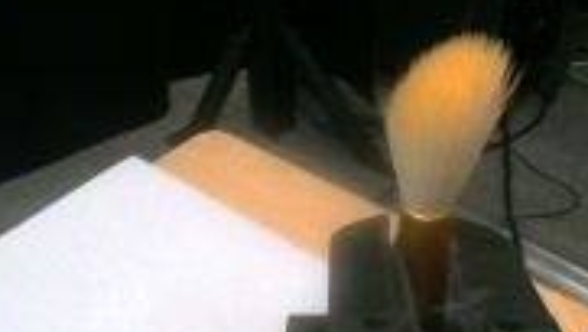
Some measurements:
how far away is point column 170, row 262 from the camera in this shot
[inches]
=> The camera is separated from point column 170, row 262 by 21.8 inches.
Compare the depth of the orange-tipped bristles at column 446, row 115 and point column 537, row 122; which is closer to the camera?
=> Between the orange-tipped bristles at column 446, row 115 and point column 537, row 122, the one closer to the camera is the orange-tipped bristles at column 446, row 115.
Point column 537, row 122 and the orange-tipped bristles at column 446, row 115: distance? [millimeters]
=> The segment joining point column 537, row 122 and the orange-tipped bristles at column 446, row 115 has a length of 1781 millimeters.
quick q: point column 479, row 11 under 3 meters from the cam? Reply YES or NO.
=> YES
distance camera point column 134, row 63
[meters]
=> Point column 134, row 63 is at a depth of 1.480 meters.
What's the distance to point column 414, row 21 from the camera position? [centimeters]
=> The estimated depth of point column 414, row 21 from the camera is 162.8 centimeters.
